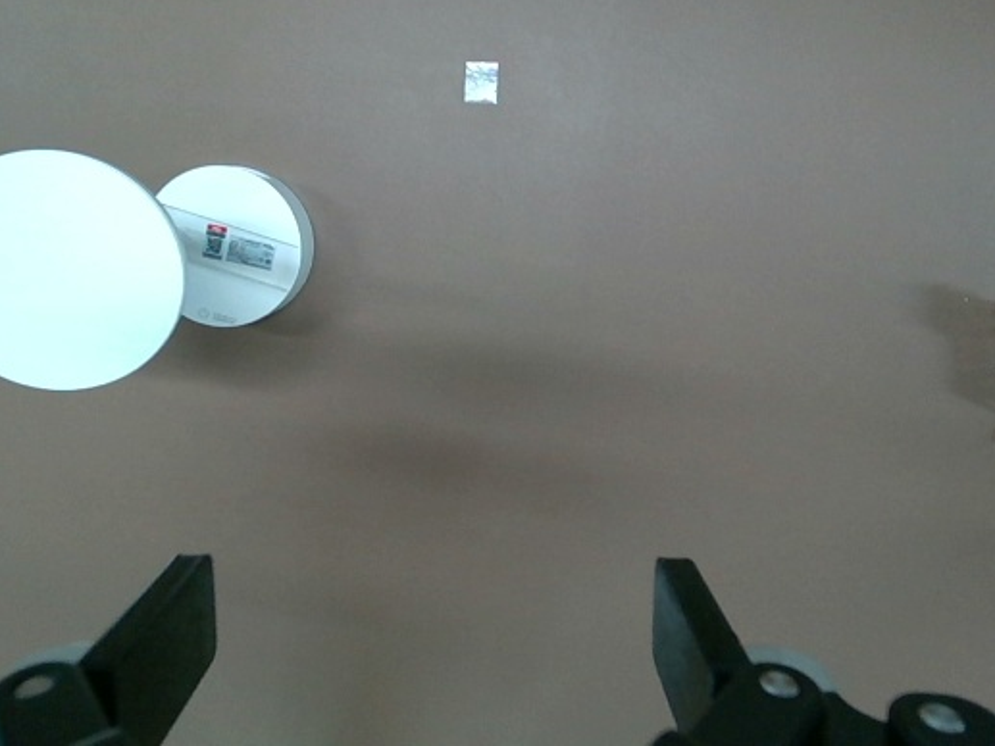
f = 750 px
**Question:** With respect to the gripper, is the small white scrap near (484, 81) located on the left or on the right?
**Answer:** Right.

**Question:** Determine the vertical component, in the gripper camera image, of the small white scrap near (484, 81)'s offset from the gripper's pointing line.
**Answer:** Up 18.3 cm.

**Question:** Still short of the small white scrap near (484, 81) after the jaws advance 20 cm straight ahead? Answer yes or no.
**Answer:** Yes.

